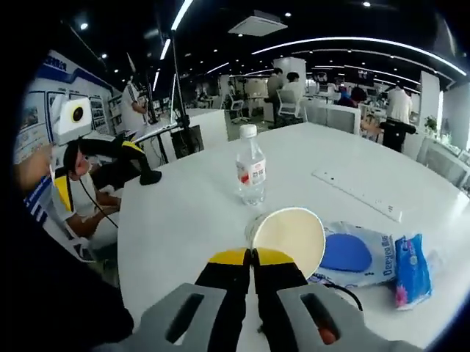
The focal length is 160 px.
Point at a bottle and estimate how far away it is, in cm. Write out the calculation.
Position in the image: (251, 174)
Endpoints: (236, 165), (265, 164)
Apparent span = sqrt((265 - 236)**2 + (165 - 164)**2) = 29 px
Real span ~ 5.9 cm
Depth = focal length * real span / apparent span = 160 * 5.9 / 29 = 32.6 cm
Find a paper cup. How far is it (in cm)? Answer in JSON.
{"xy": [291, 235], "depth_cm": 13.4}
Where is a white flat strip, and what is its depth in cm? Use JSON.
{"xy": [358, 196], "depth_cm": 35.0}
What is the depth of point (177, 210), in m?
0.37
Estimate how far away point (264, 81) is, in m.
4.73
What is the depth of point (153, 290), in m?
0.19
